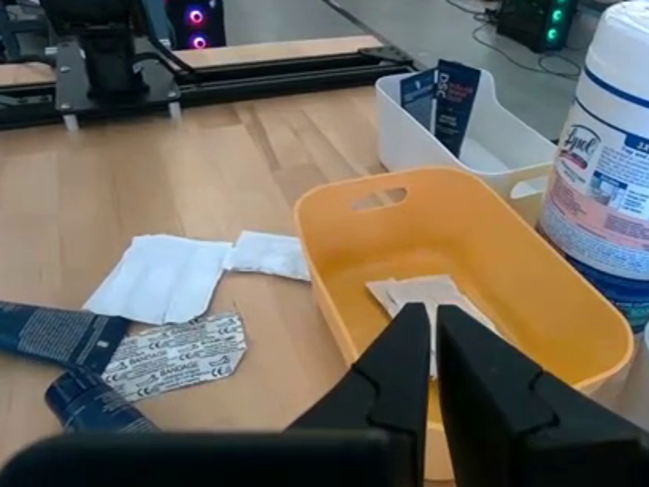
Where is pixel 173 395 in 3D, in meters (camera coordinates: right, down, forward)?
(-0.091, 0.093, 0.330)

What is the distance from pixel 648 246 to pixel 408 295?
16.4 centimetres

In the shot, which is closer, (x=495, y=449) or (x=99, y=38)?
(x=495, y=449)

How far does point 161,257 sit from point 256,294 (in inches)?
3.39

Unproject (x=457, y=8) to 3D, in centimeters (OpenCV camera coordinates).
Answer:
(102.4, -180.1, 382.7)

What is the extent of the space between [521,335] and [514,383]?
0.30 meters

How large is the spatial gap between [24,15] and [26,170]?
2.79 meters

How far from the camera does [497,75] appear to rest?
289.3cm

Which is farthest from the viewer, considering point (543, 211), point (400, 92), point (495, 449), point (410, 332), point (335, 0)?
point (335, 0)

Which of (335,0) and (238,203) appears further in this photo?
(335,0)

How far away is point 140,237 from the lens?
17.46 inches

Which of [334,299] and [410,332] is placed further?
[334,299]

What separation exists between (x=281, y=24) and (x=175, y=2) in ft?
3.32

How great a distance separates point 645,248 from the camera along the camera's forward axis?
0.948 feet

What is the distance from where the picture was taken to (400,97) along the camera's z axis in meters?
0.47

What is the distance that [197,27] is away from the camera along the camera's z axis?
238.2 cm

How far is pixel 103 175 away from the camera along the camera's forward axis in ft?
1.71

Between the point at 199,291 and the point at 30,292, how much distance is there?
0.12 m

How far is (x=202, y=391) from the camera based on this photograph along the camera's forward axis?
33.2cm

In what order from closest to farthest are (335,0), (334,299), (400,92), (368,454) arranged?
1. (368,454)
2. (334,299)
3. (400,92)
4. (335,0)

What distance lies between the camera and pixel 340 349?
1.162 feet

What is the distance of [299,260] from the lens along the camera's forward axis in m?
0.42

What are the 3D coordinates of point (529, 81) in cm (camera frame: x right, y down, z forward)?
(118.3, -93.7, 284.4)
